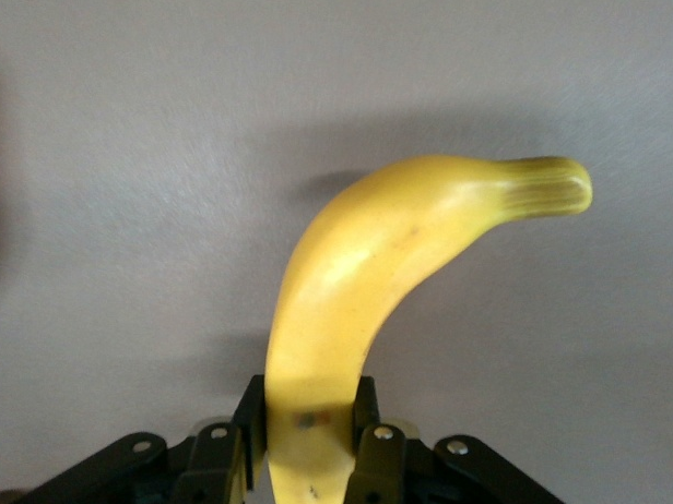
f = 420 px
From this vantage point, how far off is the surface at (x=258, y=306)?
7.0 in
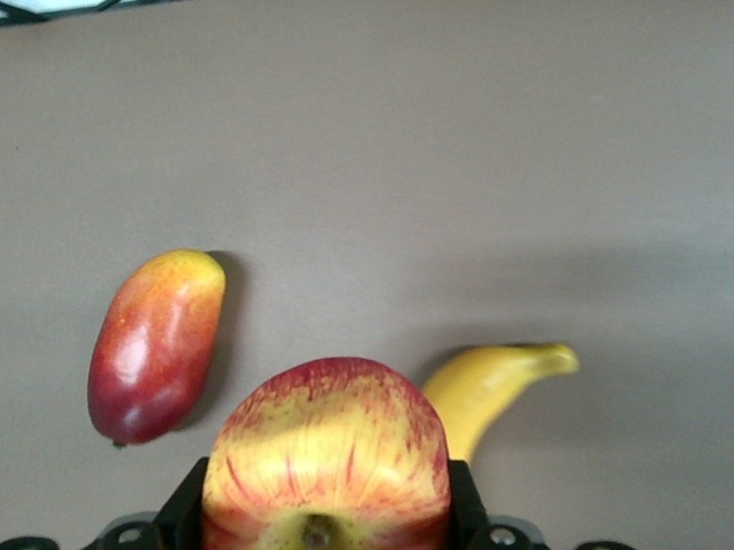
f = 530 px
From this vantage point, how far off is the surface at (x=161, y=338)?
11.1 in
